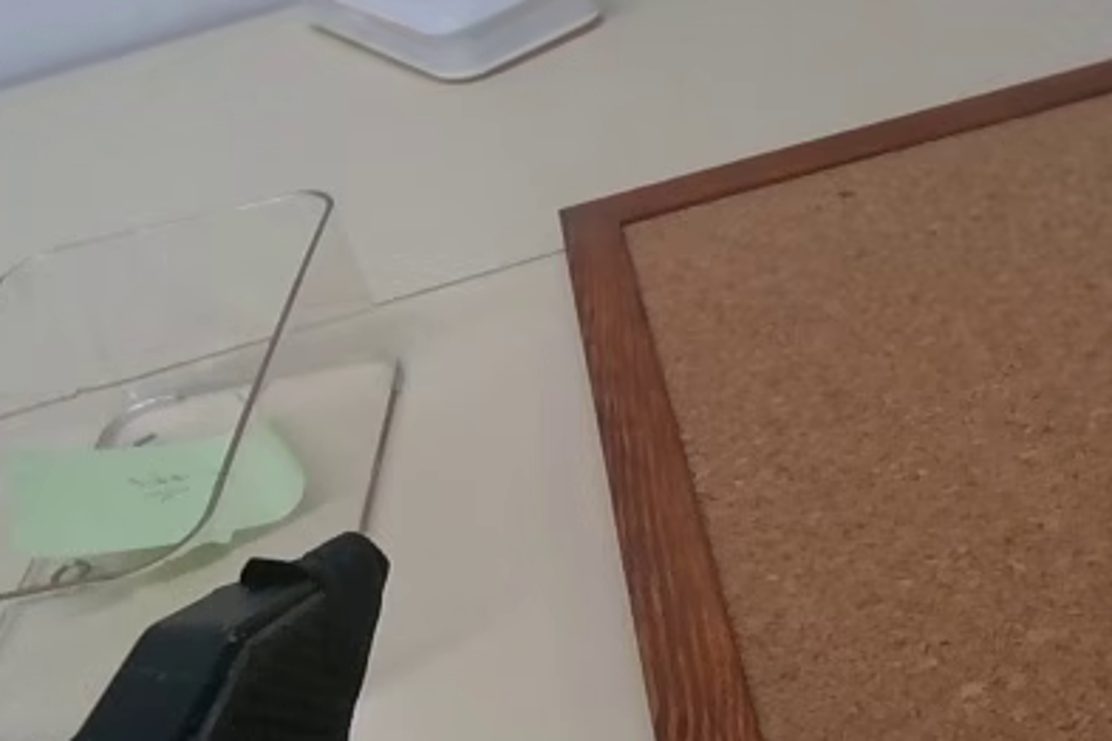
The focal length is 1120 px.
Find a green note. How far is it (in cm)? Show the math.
Position in the image: (83, 502)
Edge pixels: (11, 509), (303, 474)
Apparent size = sqrt((303 - 11)^2 + (509 - 474)^2) = 294 px
True size ≈ 7.4 cm
Distance = focal length * true size / apparent size = 1120 * 7.4 / 294 = 28.2 cm
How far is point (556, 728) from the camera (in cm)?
21.4
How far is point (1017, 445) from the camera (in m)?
0.229
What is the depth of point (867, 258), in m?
0.296
